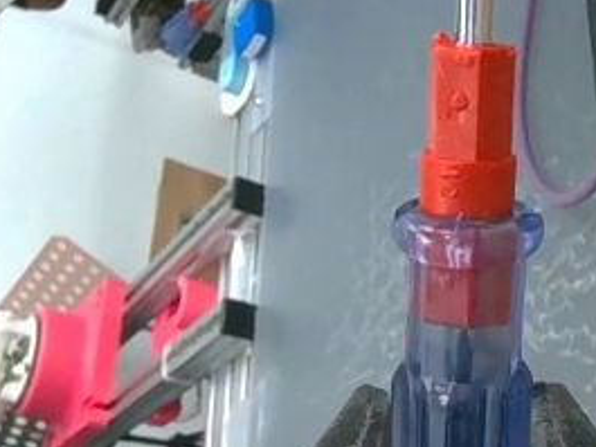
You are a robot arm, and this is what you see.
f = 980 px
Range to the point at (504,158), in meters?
Looking through the camera, the point at (504,158) is about 0.126 meters away.
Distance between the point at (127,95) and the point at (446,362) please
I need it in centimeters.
Measured point to point, the point at (127,95) and the point at (446,362) are 301.4 centimeters apart.
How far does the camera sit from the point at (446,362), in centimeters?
In this image, the depth of the point at (446,362) is roughly 12.9 centimeters.
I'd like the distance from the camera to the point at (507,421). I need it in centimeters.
Looking through the camera, the point at (507,421) is about 13.1 centimeters away.
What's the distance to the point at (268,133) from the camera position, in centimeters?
From the lens, the point at (268,133) is about 84.6 centimeters away.
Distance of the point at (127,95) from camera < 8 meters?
Yes
